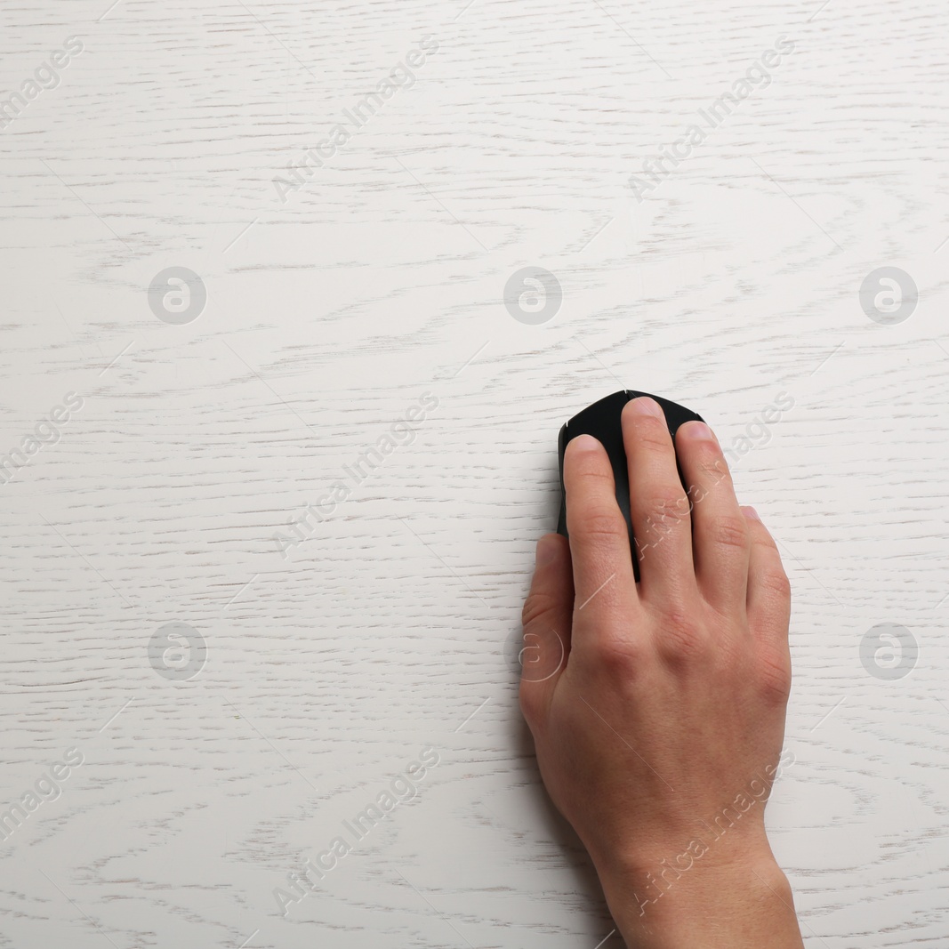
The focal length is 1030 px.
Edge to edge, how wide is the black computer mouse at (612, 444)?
About 5.7 cm across.
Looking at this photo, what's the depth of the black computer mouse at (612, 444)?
The black computer mouse at (612, 444) sits about 43.1 cm away.
